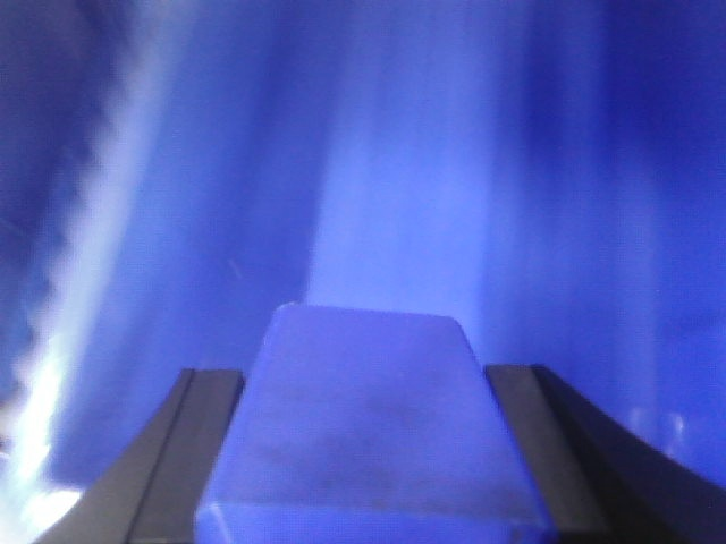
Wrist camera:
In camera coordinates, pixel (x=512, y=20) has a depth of 18 inches.
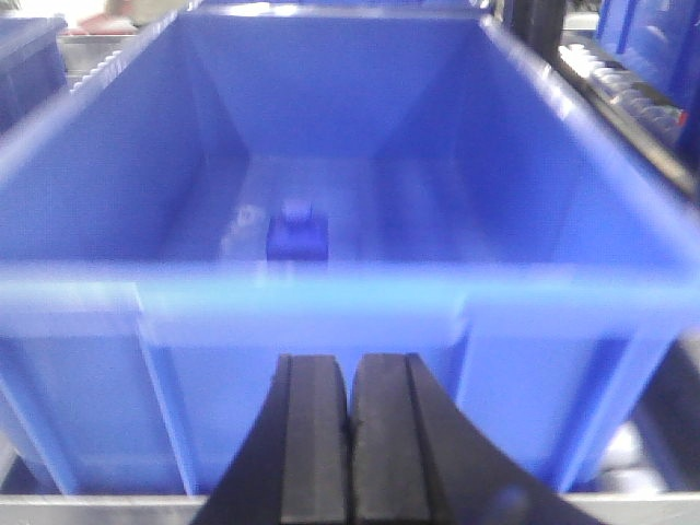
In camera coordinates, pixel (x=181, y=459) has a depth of 11 inches.
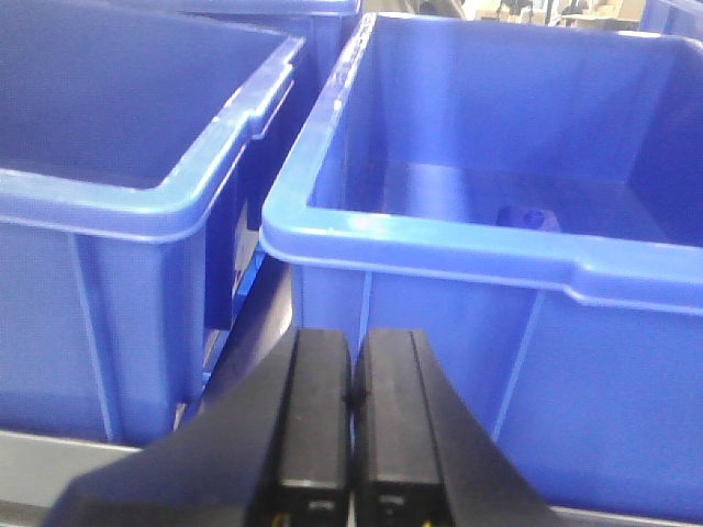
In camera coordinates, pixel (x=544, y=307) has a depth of 9 inches.
